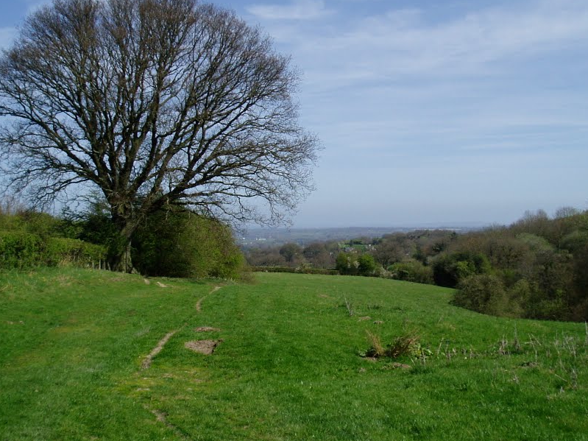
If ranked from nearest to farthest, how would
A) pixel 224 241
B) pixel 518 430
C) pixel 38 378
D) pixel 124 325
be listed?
pixel 518 430, pixel 38 378, pixel 124 325, pixel 224 241

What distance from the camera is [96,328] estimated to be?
51.1ft

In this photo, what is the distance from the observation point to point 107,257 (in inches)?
1192

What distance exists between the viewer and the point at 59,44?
2664 cm

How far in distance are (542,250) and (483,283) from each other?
1642 centimetres

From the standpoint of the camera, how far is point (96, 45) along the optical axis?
27.2 meters

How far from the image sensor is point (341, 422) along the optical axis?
25.2 ft

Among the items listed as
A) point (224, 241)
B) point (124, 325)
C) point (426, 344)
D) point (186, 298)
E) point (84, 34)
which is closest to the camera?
point (426, 344)

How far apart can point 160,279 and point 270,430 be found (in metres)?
23.8

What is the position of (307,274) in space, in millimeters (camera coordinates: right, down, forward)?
(2097, 8200, 67694)

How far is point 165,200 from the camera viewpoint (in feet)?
97.7

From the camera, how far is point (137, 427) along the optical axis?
778 cm

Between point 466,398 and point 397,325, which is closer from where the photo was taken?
point 466,398

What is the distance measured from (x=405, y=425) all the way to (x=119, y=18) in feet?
92.0

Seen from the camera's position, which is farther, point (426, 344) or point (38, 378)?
point (426, 344)

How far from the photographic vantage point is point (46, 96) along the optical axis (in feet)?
89.5

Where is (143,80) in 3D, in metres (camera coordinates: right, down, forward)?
(-9.26, -8.69, 28.54)

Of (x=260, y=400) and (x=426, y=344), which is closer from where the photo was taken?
(x=260, y=400)

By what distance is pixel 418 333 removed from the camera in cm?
1387

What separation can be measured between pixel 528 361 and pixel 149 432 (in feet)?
26.2

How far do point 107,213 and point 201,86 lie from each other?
35.5 feet

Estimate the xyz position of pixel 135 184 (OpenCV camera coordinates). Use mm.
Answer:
(-10050, -2309, 29501)

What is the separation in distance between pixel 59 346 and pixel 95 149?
60.5 feet
